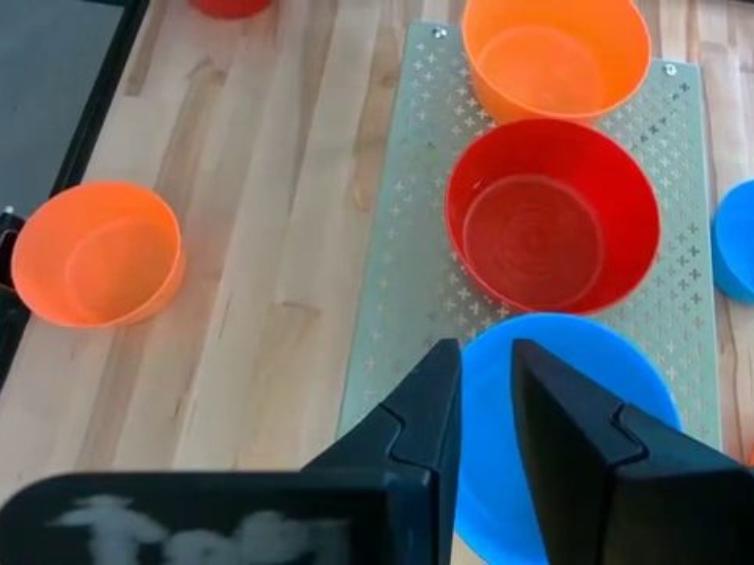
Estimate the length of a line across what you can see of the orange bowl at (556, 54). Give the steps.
Actual span ≈ 11.3 cm
Edges: (468, 61), (649, 61)
Span in the image = 649 − 468 = 181 px
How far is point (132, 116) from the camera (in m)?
0.471
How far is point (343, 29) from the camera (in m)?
0.525
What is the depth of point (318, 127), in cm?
48.6
